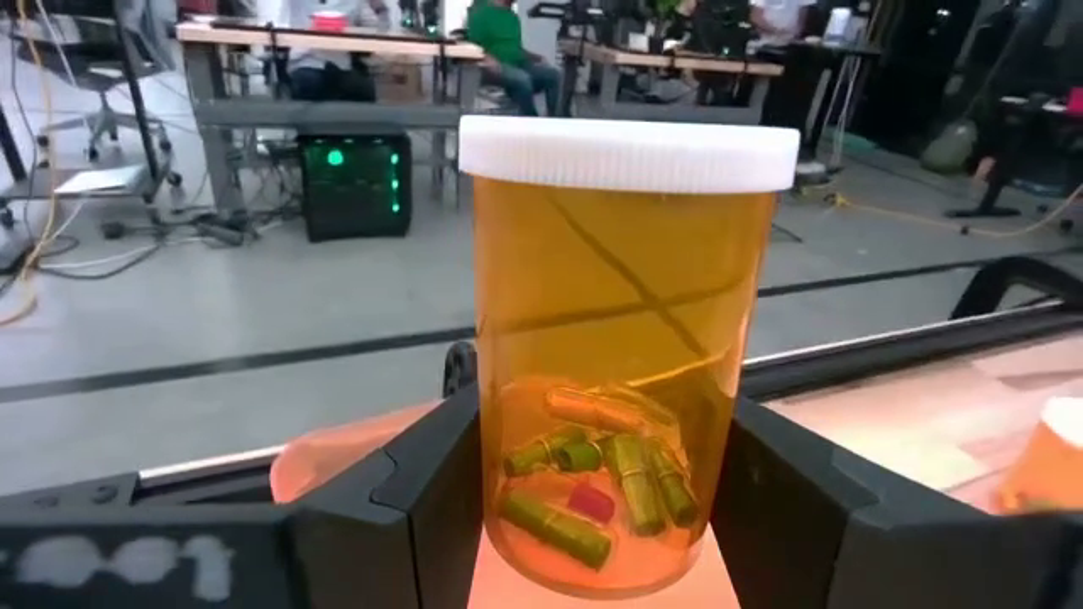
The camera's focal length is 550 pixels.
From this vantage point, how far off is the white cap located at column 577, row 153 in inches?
2.6 in
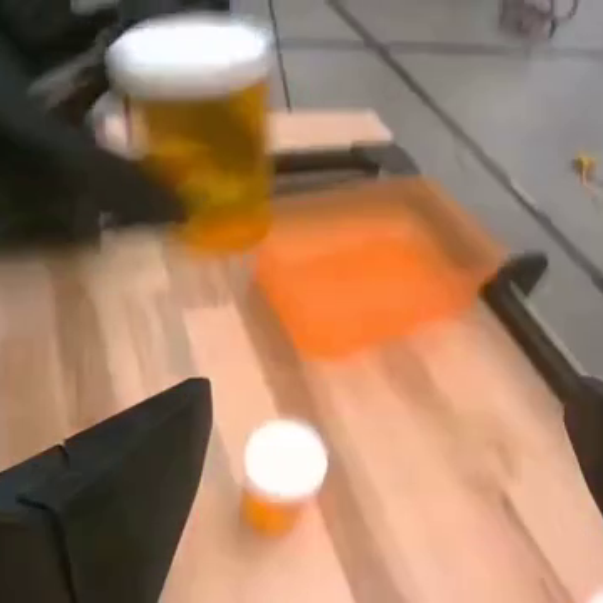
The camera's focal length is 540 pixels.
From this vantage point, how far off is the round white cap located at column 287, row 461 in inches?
11.4 in
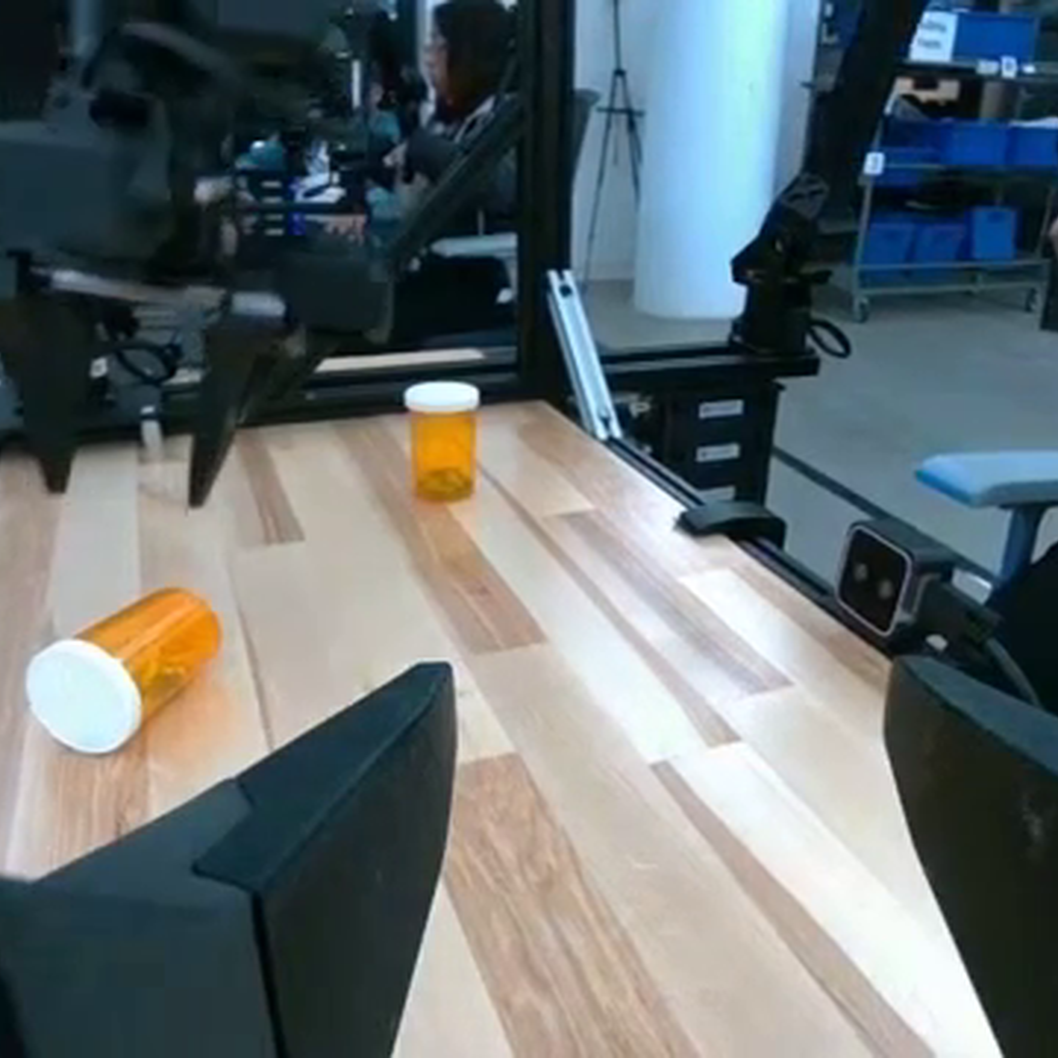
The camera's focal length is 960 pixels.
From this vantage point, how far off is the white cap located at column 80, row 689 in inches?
14.1 in
